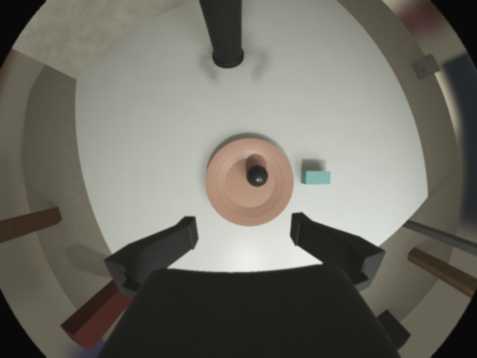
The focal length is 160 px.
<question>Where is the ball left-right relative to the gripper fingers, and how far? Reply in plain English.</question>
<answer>3.2 centimetres right.</answer>
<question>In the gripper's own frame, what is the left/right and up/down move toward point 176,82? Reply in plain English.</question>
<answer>Go 18.6 centimetres left and 25.4 centimetres up.</answer>
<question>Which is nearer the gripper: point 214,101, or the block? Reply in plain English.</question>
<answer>Looks like the block.</answer>
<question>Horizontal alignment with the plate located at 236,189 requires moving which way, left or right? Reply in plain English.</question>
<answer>Left, as far as I can tell.</answer>
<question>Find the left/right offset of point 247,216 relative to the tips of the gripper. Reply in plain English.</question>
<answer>Maybe 1.2 centimetres right.</answer>
